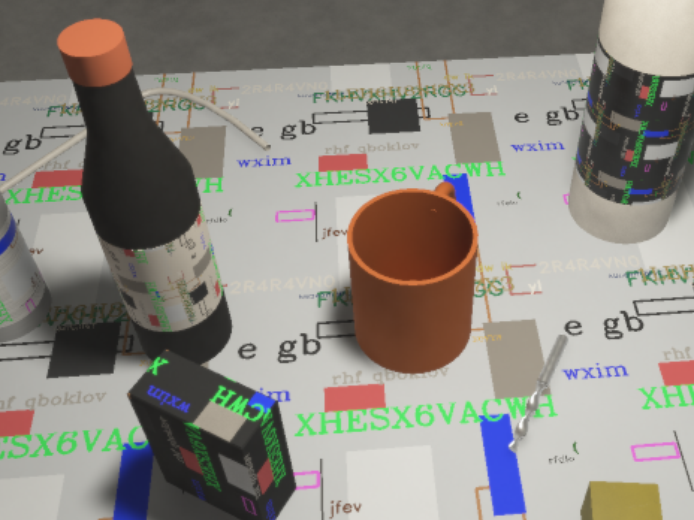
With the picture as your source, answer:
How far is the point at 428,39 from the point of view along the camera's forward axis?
2.090m

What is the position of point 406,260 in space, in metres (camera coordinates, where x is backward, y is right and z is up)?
(-0.608, 0.040, 0.000)

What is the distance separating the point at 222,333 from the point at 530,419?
20.4 cm

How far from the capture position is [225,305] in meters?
0.589

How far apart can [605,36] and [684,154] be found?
104mm

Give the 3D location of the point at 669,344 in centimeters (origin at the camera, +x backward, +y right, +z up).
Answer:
(-58.0, 21.3, -5.6)

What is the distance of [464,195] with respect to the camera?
2.235 feet

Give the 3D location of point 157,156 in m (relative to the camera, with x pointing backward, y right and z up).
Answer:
(-0.481, -0.097, 0.054)

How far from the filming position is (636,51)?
52.4cm

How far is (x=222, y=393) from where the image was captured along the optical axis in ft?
1.519

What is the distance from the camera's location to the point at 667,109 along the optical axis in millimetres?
546

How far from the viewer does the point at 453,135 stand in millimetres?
726

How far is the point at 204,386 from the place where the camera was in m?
0.467

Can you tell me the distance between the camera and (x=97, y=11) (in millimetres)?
2219
